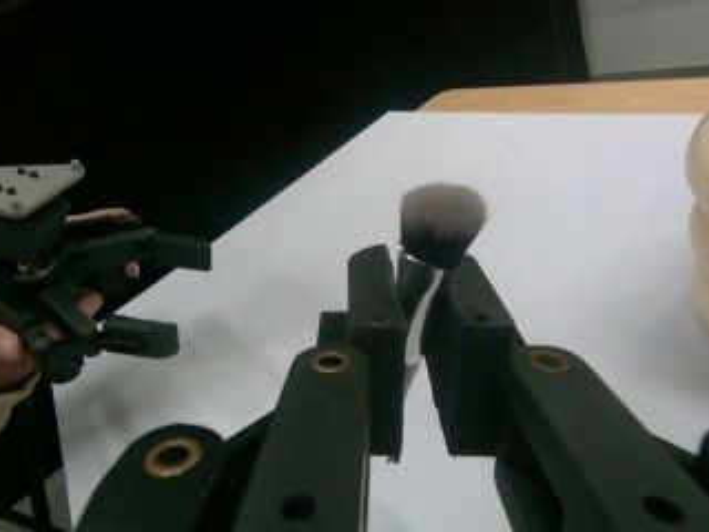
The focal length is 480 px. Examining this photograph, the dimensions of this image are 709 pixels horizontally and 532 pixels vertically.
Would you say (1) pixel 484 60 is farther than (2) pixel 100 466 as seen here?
Yes

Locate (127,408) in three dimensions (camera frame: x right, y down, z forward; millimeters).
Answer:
(-175, 110, 374)

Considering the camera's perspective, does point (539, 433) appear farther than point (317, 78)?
No

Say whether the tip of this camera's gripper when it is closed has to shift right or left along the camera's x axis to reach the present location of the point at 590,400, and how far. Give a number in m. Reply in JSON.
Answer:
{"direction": "right", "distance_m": 0.020}

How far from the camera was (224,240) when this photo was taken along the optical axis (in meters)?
0.54

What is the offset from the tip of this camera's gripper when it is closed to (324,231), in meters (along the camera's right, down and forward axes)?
(-0.039, -0.039, 0.348)

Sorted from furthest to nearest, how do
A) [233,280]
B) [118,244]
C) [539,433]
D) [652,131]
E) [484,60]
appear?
[484,60], [233,280], [652,131], [118,244], [539,433]

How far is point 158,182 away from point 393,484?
1.04 m

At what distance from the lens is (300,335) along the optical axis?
13.93 inches

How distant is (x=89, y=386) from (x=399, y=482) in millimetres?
313

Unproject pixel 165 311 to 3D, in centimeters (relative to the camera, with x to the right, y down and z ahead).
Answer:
(-18.4, 4.4, 47.1)

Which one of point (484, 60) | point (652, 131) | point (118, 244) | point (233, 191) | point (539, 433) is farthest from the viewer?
point (484, 60)

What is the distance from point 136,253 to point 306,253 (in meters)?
0.15

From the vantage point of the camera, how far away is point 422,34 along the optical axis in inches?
55.15

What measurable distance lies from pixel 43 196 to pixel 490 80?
141.0cm

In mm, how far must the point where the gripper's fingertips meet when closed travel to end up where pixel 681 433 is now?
158

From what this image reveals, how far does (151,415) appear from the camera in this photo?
1.165ft

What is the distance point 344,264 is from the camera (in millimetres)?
402

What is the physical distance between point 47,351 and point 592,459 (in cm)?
27.3

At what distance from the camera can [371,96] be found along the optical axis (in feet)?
4.48

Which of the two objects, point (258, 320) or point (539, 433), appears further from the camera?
point (258, 320)

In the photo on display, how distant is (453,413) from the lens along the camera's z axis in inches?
3.17

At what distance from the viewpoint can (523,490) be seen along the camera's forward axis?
0.226 ft

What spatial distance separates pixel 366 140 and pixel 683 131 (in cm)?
33.9

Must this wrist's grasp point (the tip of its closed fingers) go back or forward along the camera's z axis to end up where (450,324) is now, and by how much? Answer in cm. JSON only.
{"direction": "back", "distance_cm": 3.1}

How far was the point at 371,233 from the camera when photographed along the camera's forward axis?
1.383 feet

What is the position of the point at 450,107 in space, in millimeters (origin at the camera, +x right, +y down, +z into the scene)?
(123, -201, 608)
